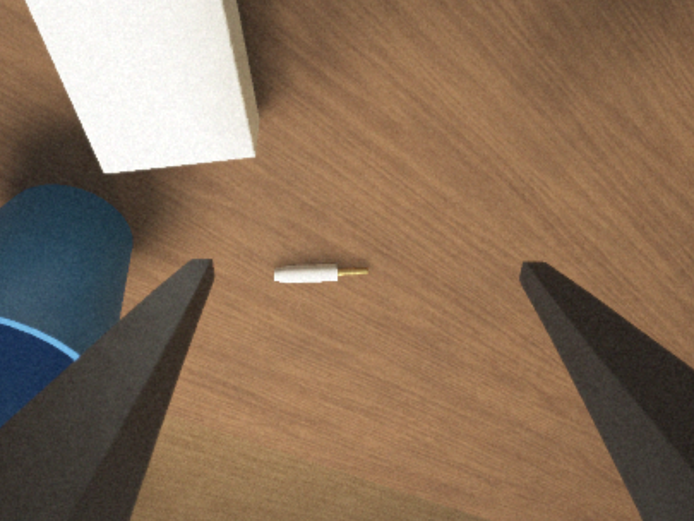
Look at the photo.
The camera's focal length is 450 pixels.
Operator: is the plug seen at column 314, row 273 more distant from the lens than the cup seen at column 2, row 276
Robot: Yes
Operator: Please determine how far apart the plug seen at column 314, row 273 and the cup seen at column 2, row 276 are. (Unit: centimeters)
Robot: Roughly 14 cm
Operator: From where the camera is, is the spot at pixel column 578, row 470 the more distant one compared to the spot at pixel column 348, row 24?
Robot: Yes
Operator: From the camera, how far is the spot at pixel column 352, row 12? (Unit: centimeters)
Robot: Roughly 17 cm
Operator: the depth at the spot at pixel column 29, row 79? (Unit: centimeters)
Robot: Roughly 17 cm
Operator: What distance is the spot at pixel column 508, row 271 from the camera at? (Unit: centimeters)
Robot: Roughly 28 cm
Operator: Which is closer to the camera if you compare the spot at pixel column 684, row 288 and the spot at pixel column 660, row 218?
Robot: The spot at pixel column 660, row 218
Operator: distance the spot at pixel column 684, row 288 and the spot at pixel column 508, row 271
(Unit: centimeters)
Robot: Roughly 13 cm
